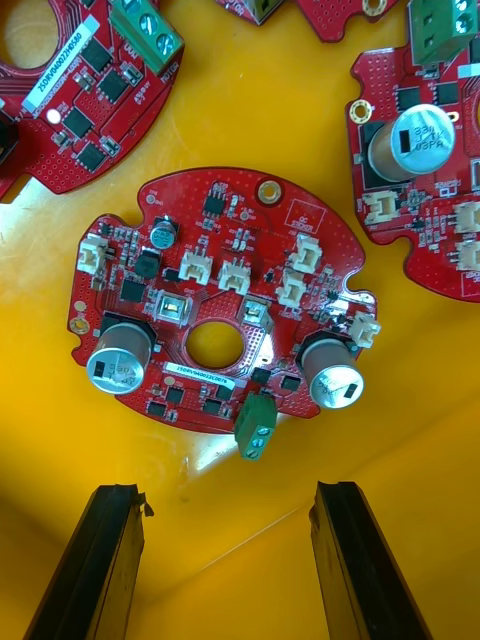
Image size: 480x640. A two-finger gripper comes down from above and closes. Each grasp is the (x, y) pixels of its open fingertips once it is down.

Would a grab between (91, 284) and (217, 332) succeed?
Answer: No

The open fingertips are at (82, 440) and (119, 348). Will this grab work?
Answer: No

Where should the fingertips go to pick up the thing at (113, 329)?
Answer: [[62, 325], [184, 369]]

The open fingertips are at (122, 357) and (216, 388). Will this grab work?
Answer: No

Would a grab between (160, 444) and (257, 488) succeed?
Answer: No

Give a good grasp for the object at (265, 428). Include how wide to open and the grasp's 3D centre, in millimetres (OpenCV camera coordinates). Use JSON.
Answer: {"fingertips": [[211, 405], [294, 432]], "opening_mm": 32, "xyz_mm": [8, 37, 134]}

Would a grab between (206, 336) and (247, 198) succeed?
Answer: Yes

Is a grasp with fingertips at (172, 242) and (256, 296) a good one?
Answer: No

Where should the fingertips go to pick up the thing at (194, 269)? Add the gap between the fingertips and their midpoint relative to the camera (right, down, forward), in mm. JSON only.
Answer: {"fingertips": [[203, 313], [230, 222]], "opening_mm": 28, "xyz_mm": [-4, -11, 110]}

